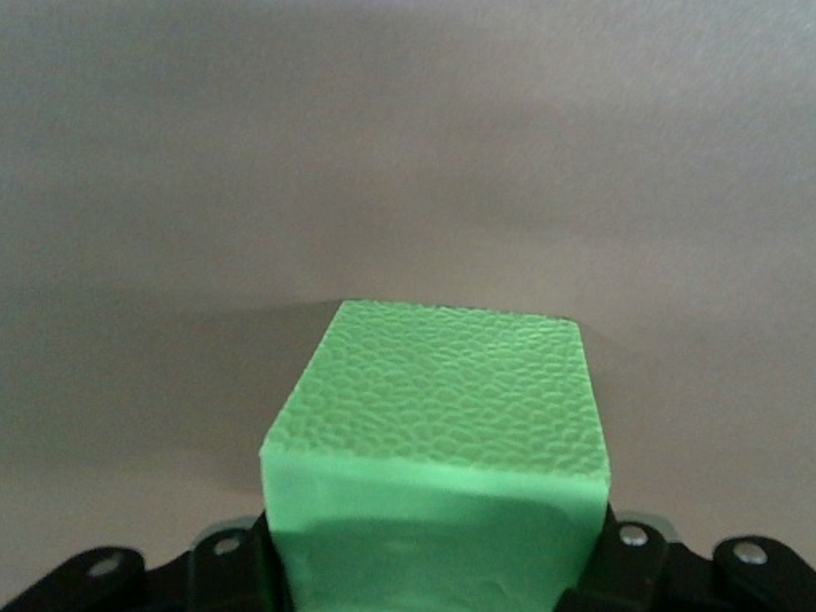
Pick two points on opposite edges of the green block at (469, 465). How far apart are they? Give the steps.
Physical size ≈ 5.9 cm
Endpoints: (262, 465), (607, 465)
Apparent size = 607 − 262 = 345 px
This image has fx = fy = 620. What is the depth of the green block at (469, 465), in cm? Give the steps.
Distance = focal length × physical size ÷ apparent size = 620 × 5.9 ÷ 345 = 10.6 cm
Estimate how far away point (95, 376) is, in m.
0.173
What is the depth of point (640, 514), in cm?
18.3
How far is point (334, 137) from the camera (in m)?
0.146
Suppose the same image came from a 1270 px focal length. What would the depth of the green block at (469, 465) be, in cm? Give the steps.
Distance = focal length × physical size ÷ apparent size = 1270 × 5.9 ÷ 345 = 21.7 cm
